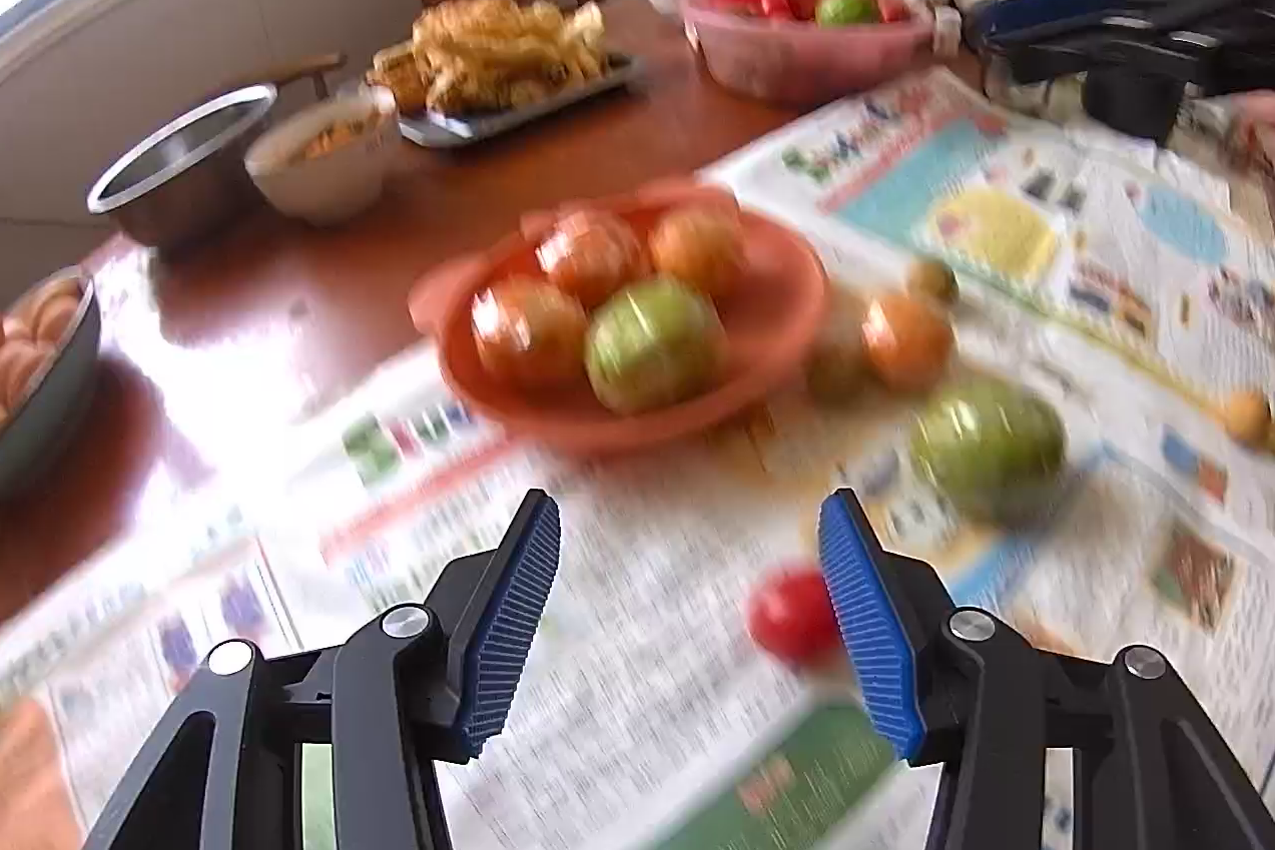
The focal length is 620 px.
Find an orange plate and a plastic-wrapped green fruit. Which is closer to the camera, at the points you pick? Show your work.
Orange plate: pixel (772, 317), depth ≈ 25.1 cm
Plastic-wrapped green fruit: pixel (655, 344), depth ≈ 20.5 cm
Depths: 20.5 < 25.1
Closer: plastic-wrapped green fruit
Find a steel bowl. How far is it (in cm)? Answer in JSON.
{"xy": [182, 181], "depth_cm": 31.1}
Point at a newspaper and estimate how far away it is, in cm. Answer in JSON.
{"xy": [688, 828], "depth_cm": 12.5}
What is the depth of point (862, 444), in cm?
21.5
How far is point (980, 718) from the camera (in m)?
0.057
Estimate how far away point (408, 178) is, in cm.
39.0
